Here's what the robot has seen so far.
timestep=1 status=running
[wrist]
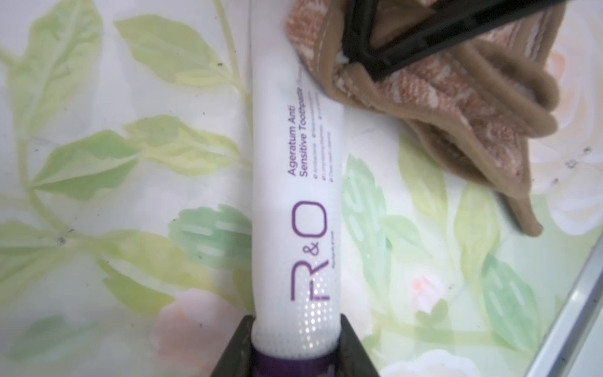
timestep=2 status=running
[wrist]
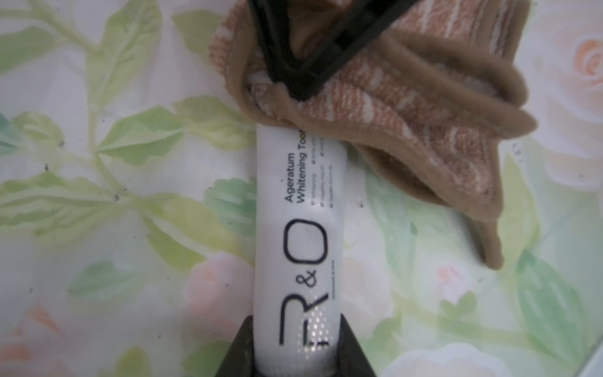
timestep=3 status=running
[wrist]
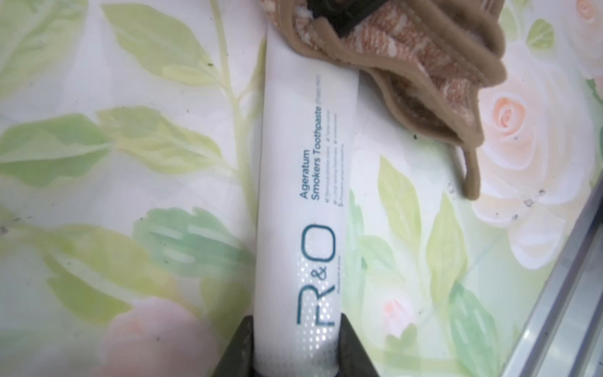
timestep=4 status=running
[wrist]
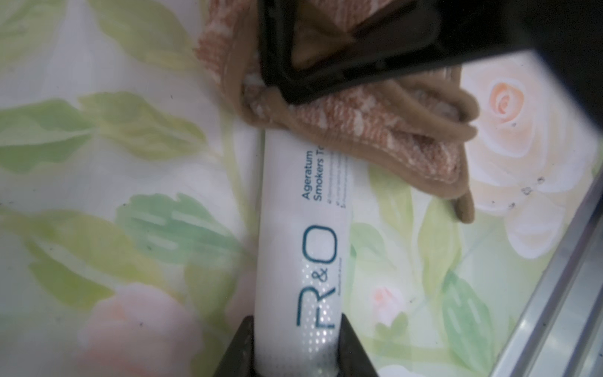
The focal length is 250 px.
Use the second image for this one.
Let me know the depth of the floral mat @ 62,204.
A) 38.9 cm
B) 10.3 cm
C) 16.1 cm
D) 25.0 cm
B
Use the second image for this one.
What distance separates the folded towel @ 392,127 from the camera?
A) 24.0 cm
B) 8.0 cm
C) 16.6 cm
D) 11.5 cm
B
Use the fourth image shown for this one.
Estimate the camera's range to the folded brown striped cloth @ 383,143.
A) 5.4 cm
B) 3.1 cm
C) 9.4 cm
C
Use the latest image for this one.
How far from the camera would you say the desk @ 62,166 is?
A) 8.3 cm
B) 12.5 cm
A
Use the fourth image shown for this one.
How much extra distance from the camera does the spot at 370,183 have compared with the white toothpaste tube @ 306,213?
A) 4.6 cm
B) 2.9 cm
B
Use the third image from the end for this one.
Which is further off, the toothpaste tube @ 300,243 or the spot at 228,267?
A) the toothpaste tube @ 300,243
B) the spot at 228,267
B
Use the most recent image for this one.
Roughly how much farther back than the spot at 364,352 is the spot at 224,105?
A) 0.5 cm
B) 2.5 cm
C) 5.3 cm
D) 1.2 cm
B
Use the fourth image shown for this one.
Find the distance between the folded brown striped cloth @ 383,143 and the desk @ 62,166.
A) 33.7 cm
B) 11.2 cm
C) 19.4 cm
B
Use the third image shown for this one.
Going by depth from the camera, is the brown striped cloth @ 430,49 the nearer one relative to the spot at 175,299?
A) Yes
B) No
B
